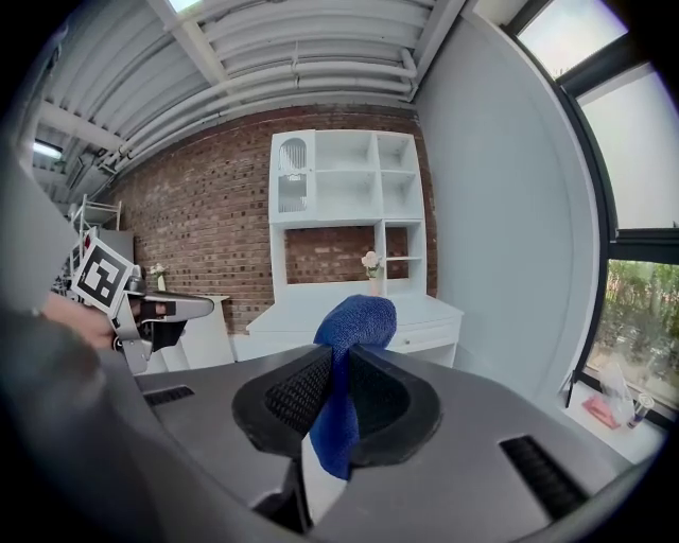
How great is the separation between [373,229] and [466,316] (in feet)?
3.151

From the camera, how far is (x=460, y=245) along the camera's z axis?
99.2cm

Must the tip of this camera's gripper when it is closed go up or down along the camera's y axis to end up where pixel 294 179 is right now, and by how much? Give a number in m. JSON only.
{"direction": "up", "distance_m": 0.596}

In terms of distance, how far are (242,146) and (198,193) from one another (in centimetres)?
61.8

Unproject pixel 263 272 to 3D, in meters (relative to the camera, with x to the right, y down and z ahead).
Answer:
(-0.643, 0.045, 1.253)

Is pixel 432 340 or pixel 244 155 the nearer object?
pixel 432 340

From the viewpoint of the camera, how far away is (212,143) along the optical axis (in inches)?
45.10

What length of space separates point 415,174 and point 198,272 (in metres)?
1.993

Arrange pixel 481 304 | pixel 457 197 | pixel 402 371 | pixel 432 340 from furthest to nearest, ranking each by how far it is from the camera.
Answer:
pixel 457 197, pixel 481 304, pixel 432 340, pixel 402 371

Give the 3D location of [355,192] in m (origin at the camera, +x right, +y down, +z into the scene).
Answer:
(0.112, -0.571, 1.168)

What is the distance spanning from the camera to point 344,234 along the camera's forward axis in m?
1.263

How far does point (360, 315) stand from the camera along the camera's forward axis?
11.3 centimetres

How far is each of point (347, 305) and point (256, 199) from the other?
1438 mm

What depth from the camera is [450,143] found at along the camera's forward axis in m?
0.880

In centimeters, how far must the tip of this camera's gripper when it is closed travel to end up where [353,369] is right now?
2.4

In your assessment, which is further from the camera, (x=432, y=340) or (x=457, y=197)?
(x=457, y=197)

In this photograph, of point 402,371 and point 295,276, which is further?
point 295,276

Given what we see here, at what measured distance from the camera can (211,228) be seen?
1211 millimetres

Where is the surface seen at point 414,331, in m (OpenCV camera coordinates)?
(0.327, 0.291, 0.655)

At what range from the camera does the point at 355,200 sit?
1174 mm

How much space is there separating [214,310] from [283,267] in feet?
2.198

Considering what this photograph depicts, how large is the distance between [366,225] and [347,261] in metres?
0.320

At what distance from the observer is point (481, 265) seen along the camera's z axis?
2.654ft

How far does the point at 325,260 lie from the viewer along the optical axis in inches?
50.11

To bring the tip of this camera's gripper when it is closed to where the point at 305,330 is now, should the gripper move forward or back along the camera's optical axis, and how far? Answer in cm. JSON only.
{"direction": "forward", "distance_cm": 52.1}

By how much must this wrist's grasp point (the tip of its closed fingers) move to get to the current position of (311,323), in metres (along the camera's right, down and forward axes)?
(-0.125, 0.201, 0.573)

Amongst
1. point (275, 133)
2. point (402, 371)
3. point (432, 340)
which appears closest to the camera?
point (402, 371)
